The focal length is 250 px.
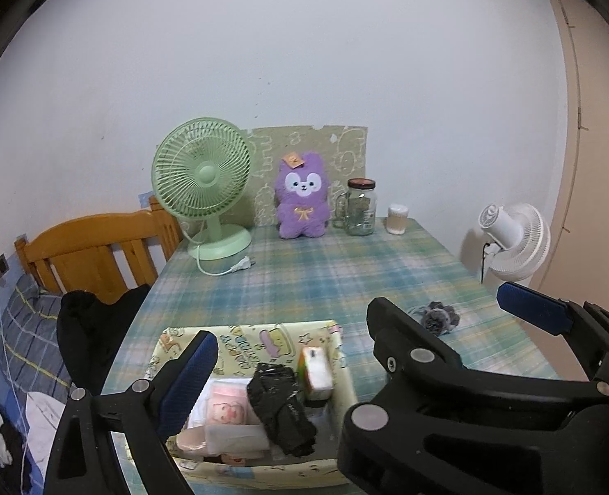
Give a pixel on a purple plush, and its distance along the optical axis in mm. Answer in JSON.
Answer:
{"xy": [301, 195], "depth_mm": 614}

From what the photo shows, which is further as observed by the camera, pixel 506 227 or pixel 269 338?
pixel 506 227

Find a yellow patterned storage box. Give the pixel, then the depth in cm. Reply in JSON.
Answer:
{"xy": [246, 332], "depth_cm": 24.9}

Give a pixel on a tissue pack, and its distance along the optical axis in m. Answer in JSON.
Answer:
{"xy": [316, 372], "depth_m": 0.219}

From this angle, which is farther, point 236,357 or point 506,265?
point 506,265

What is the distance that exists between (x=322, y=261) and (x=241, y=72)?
1.749ft

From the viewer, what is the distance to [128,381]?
268mm

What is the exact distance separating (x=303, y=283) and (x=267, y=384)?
10.74 inches

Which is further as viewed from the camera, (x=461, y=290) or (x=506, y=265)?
(x=506, y=265)

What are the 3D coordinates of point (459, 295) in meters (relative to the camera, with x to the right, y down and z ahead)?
(0.299, 0.090, 0.416)

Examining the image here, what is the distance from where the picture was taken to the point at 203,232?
0.650 metres

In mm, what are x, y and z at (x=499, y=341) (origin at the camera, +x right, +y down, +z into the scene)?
(319, 150, 302)

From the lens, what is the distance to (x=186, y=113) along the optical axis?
562mm

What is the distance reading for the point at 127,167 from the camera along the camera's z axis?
592 millimetres

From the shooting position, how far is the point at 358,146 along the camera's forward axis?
26.04 inches

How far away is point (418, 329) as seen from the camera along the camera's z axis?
0.074 meters

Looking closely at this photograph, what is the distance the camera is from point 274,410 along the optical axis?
0.630ft

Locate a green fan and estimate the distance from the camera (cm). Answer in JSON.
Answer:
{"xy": [202, 185], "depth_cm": 45.5}

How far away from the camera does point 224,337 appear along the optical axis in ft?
0.813

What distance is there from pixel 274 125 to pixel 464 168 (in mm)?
631

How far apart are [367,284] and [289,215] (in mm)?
267
